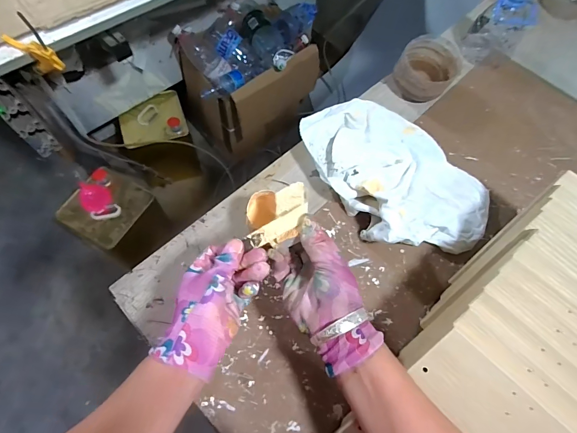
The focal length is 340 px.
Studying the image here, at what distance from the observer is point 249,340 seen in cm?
42.3

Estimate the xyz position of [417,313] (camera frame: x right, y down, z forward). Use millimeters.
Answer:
(173, 129, 449)

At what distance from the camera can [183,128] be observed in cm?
130.0

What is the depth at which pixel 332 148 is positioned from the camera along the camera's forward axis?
21.25 inches

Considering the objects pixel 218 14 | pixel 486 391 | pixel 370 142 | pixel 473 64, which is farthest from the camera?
pixel 218 14

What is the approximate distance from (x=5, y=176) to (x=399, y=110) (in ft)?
5.468

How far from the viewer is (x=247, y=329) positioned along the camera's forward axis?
42.8 cm

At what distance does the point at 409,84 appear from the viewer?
59.3 centimetres

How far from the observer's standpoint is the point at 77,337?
1.270m

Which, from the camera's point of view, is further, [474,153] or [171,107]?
[171,107]

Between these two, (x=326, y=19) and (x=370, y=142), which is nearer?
(x=370, y=142)

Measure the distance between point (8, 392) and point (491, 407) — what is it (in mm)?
1534

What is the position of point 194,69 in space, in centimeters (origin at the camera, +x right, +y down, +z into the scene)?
(-36.1, -56.2, 128.1)

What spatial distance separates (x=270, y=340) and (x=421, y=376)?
0.181m

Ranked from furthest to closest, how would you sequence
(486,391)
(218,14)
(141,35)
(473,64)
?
(218,14), (141,35), (473,64), (486,391)

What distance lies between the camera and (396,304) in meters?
0.457

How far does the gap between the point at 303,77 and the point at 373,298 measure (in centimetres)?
108.7

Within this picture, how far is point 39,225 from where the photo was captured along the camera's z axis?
137.8 centimetres

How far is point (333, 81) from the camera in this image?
1.700 metres

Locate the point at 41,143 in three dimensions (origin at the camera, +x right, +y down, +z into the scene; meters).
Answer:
(-0.606, -0.178, 0.821)

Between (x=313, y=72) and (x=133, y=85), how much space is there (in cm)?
69.0

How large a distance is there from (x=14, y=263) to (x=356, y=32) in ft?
5.945
